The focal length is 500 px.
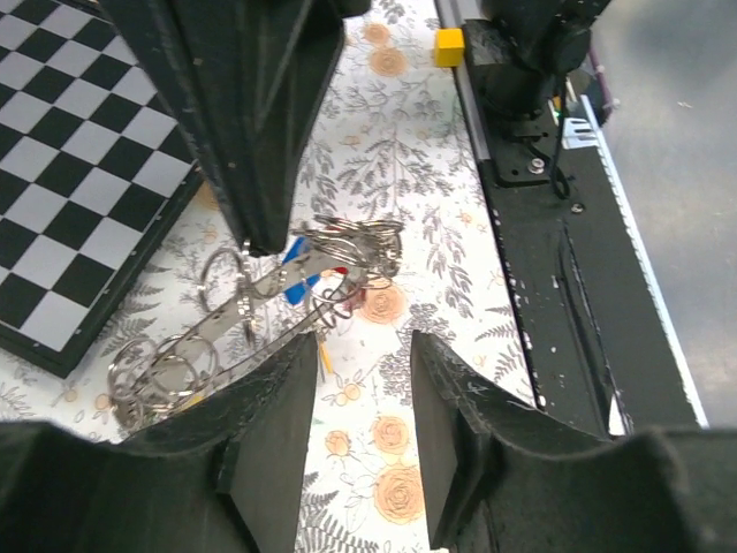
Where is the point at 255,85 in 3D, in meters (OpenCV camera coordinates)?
(-0.029, -0.048, 0.126)

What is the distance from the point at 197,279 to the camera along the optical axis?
405 millimetres

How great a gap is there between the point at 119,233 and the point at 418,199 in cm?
25.3

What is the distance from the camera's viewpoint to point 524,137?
46.6 centimetres

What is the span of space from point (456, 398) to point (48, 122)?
1.563 feet

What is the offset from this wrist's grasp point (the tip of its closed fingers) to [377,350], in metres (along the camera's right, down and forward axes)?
(0.009, 0.038, 0.243)

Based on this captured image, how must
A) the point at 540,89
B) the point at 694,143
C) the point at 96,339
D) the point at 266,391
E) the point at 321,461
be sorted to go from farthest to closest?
the point at 694,143, the point at 540,89, the point at 96,339, the point at 321,461, the point at 266,391

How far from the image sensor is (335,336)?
0.394 meters

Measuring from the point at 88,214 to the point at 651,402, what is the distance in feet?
1.554

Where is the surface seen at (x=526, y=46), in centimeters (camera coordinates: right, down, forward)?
(12.4, -18.0, 38.7)

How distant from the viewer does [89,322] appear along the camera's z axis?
0.365 m

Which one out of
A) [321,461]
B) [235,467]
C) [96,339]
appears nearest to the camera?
[235,467]

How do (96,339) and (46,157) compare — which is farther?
(46,157)

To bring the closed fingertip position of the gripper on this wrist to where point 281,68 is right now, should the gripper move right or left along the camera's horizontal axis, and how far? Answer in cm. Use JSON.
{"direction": "left", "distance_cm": 2.1}

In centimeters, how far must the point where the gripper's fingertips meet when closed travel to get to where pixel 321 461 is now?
23.9

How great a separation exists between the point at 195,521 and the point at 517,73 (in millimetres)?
451

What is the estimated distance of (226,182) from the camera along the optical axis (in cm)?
13.7

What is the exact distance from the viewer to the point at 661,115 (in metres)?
0.504

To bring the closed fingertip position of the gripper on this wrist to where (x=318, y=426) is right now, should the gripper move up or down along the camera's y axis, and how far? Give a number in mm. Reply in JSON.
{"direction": "down", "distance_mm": 91}

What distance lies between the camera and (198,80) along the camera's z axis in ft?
0.402

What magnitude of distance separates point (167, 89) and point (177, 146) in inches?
13.06

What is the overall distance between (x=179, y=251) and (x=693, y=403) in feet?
1.425

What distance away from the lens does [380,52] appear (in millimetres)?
517

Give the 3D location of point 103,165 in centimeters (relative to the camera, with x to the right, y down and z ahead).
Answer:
(-22.5, -9.4, 41.8)

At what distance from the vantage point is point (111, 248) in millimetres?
389

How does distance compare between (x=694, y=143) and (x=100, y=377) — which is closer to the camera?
(x=100, y=377)
